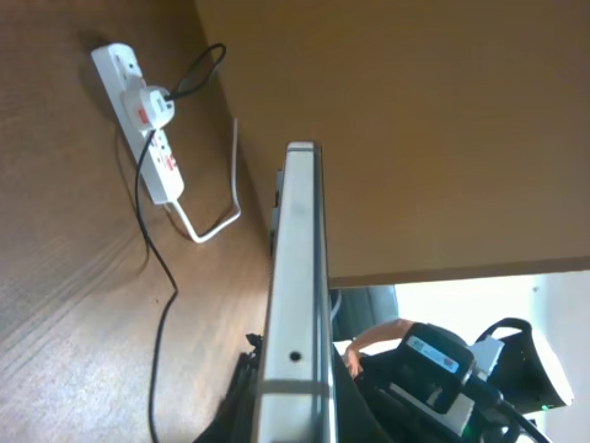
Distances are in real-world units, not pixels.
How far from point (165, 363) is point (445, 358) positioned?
1.307 ft

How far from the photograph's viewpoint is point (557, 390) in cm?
27.7

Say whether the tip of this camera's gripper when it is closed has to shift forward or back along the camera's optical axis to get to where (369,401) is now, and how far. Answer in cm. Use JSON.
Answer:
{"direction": "forward", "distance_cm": 17.1}

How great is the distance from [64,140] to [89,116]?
0.056 metres

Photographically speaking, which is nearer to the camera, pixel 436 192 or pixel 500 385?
pixel 500 385

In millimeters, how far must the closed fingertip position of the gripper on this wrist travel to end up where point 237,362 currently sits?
676

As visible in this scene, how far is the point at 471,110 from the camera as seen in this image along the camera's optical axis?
2.587 ft

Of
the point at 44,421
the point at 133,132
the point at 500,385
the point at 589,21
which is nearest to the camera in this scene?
the point at 500,385

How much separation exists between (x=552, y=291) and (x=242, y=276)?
2.275 m

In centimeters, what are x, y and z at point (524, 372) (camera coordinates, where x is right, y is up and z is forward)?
(16.9, -11.1, 28.8)

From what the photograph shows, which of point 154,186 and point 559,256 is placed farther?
point 559,256

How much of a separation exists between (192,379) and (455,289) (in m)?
2.201

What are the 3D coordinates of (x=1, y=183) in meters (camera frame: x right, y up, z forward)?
(-0.248, 0.032, 0.341)

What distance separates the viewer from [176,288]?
574mm

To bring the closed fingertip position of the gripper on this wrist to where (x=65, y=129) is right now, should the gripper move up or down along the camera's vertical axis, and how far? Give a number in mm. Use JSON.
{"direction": "up", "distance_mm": 130}

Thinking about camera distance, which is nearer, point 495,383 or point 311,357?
point 311,357

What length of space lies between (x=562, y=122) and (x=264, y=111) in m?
0.605

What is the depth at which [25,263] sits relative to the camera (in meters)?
0.349

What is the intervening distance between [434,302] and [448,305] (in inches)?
3.44

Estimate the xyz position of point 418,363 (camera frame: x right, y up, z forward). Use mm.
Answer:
(76, -87, 243)

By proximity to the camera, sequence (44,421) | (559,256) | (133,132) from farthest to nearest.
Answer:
(559,256), (133,132), (44,421)

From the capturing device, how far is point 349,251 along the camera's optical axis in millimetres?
973

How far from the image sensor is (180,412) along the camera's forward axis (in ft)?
1.740

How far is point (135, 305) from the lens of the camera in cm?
48.2

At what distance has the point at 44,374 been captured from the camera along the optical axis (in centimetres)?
35.0

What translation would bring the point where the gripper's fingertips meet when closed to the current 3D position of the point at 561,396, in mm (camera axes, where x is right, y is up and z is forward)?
(189, -91, 182)

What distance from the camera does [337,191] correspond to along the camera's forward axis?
3.004 feet
